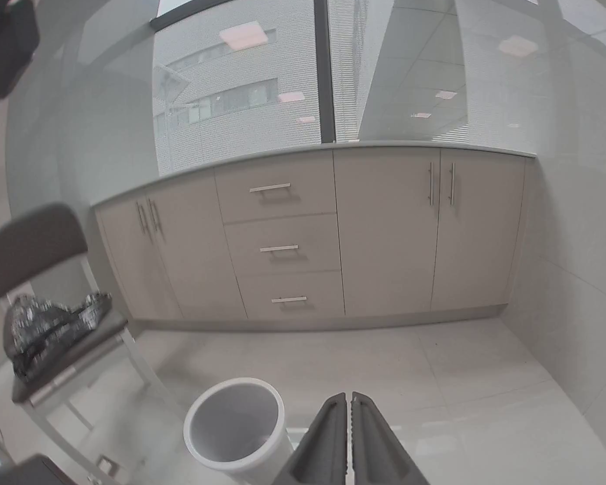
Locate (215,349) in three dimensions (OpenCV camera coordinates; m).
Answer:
(-0.444, 0.502, 1.006)

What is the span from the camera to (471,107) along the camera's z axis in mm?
995

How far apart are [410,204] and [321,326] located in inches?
26.47

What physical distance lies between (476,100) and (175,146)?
72.58 inches

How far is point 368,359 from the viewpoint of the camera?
2.609 feet

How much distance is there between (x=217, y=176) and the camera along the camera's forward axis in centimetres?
85.1

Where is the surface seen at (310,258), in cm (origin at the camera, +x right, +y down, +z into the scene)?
(2.7, 6.0, 87.6)

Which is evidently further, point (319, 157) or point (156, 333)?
point (156, 333)

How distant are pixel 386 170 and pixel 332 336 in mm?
742

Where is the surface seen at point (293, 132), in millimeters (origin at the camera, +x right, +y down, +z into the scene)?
(-68, -635, 1281)

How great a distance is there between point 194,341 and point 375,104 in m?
1.569

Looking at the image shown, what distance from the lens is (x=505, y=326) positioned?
2.499 ft

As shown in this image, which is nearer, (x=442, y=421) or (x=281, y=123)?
(x=442, y=421)

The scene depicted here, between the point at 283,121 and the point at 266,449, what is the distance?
143.8 cm

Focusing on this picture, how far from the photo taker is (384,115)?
110.1 cm

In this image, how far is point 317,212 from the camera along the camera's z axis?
2.694 feet

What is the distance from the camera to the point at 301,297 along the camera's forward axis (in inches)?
36.30

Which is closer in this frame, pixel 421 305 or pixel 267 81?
pixel 421 305

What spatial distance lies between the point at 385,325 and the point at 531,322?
663 mm

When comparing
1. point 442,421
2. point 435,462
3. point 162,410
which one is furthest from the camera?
point 162,410

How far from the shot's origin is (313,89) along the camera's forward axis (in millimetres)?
1179

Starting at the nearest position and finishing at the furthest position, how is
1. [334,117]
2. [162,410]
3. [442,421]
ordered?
[442,421] < [162,410] < [334,117]

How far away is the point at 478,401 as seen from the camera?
0.477 m
